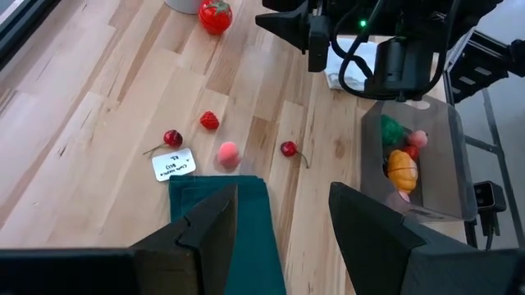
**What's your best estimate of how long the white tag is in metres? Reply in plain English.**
I'd say 0.050 m.

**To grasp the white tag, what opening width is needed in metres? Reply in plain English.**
Something like 0.031 m.

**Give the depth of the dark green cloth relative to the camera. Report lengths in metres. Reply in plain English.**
Approximately 0.316 m.

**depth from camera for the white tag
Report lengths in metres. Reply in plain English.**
0.345 m from the camera.

